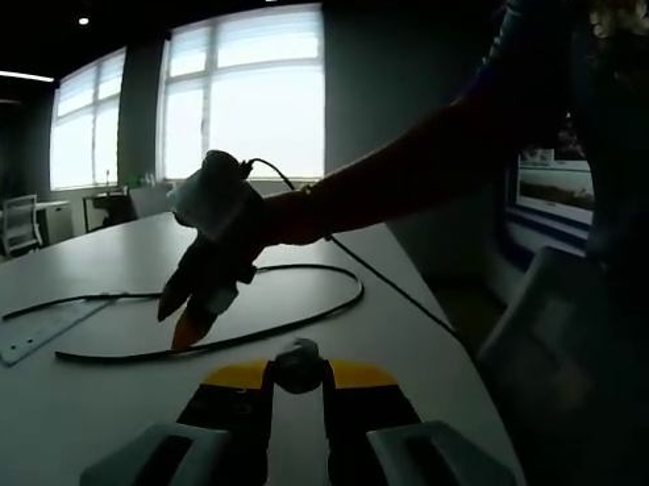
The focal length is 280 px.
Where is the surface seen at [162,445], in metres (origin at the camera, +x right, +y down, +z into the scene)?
(-0.036, 0.048, 0.044)

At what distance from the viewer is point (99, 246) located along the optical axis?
2.272ft

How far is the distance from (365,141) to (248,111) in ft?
3.75

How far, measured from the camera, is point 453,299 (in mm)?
2248

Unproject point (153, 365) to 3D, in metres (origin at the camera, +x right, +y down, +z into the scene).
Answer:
(-0.197, 0.147, 0.260)

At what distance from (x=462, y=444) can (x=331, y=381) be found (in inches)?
2.27

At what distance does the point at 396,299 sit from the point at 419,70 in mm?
2300

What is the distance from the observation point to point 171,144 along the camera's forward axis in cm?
254.0

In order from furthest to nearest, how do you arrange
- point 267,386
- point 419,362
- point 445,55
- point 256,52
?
point 256,52, point 445,55, point 419,362, point 267,386

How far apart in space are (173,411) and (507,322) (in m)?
0.38

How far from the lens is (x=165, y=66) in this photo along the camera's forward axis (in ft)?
7.56

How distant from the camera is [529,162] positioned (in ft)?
4.93

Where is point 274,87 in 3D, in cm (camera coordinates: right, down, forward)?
(-43.9, -144.8, 228.2)

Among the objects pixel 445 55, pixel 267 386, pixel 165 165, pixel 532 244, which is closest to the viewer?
pixel 267 386

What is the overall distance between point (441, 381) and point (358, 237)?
0.69 m

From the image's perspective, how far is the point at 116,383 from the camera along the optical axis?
0.21 meters

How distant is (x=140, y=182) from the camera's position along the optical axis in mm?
2603

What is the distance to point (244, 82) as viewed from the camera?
7.548 feet

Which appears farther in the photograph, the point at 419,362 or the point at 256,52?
the point at 256,52

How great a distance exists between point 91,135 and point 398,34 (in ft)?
13.11

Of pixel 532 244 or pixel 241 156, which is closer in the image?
pixel 532 244

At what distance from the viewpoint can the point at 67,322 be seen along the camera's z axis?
28.8 cm

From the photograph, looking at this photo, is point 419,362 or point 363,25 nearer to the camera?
point 419,362
